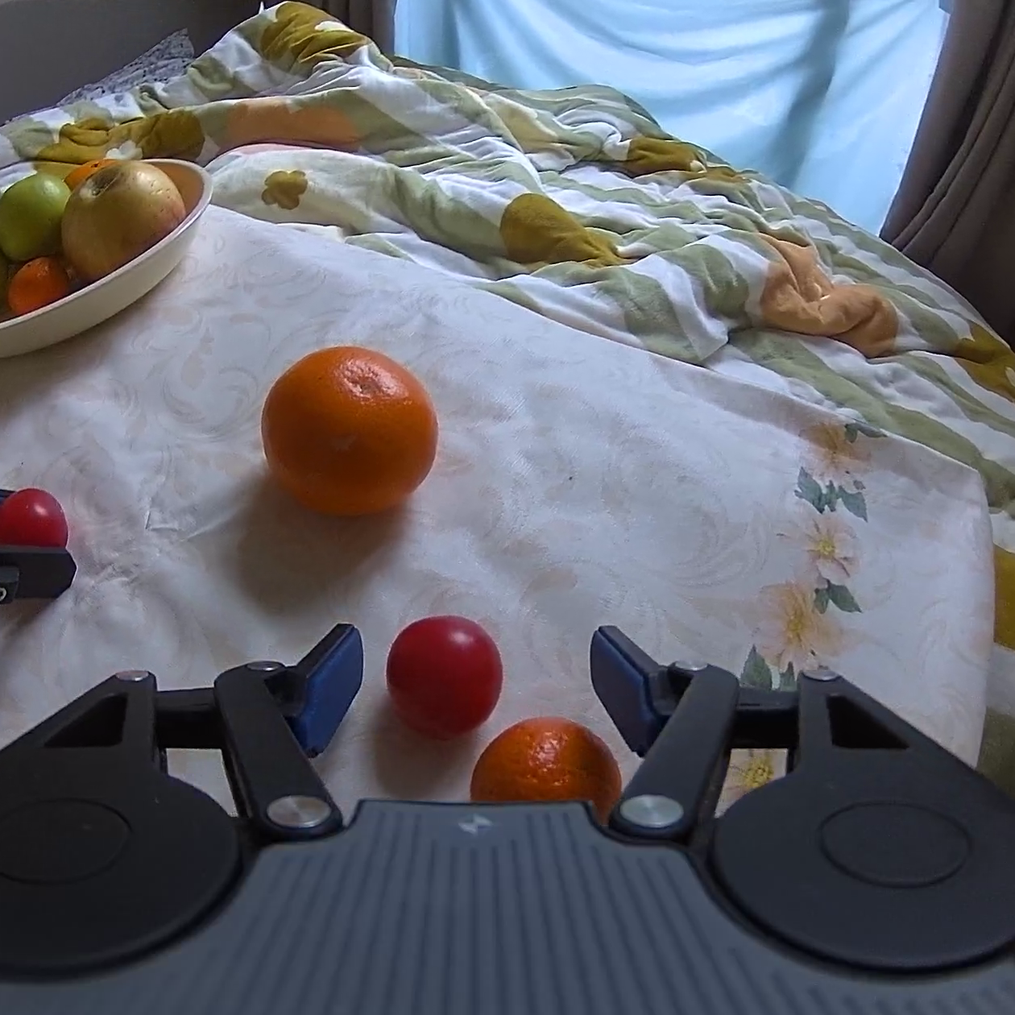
Prompt: Scanning the photo from top to bottom, which of the green apple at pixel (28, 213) or the orange at pixel (350, 423) would you reach last?
Response: the orange

Prompt: If x increases rightward in the image, is the image x of the green apple minus the image x of the orange at pixel (350, 423) negative or positive?
Response: negative

Prompt: Once the picture is given a quarter turn to the right, is the orange at pixel (350, 423) positioned lower or higher than the green apple?
Response: lower

